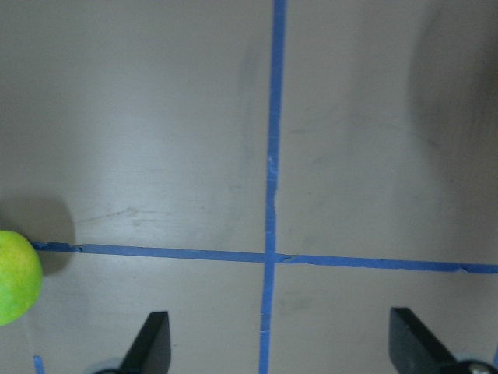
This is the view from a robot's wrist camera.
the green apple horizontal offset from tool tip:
20.2 centimeters to the left
